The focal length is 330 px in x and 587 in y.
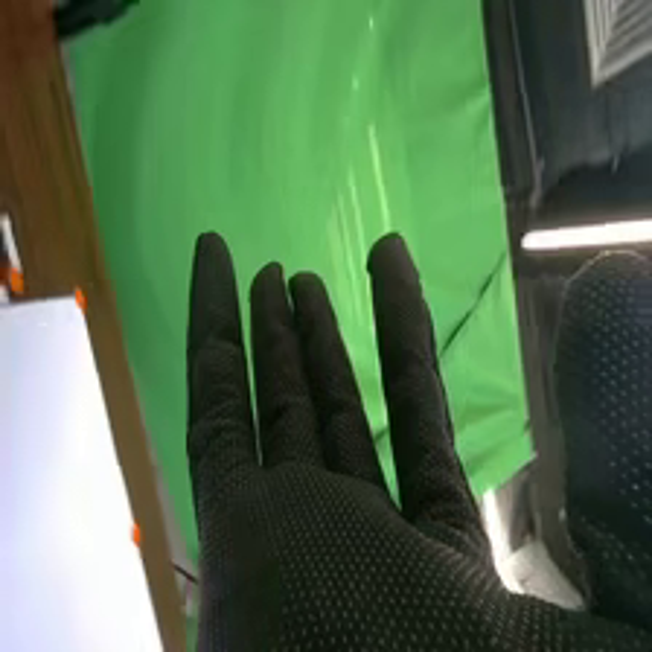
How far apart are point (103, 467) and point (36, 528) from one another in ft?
0.28

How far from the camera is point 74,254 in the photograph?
35.2cm

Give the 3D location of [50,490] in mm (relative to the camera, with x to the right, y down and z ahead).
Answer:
(-230, 78, 269)

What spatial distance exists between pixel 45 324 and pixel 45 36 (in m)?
0.21

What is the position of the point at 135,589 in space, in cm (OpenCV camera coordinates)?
(-20.8, 16.0, 34.9)

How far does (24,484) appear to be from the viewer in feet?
0.81

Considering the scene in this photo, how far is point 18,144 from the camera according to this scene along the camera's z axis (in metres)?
0.30

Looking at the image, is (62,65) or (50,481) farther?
(62,65)

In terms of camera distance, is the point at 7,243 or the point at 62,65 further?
the point at 62,65

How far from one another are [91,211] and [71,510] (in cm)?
21.2

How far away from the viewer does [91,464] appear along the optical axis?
1.052 ft

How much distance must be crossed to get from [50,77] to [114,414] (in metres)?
0.22

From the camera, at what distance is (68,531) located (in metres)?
0.28

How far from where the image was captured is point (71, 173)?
37.0 centimetres

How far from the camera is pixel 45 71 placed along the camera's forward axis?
14.12 inches

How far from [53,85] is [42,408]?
223 mm

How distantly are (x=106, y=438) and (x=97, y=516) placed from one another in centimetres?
5.2

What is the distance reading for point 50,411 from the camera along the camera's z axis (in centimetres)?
28.4

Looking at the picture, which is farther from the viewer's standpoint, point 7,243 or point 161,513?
point 161,513

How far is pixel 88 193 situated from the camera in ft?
1.30

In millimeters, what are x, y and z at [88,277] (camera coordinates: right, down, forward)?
(-273, -29, 370)
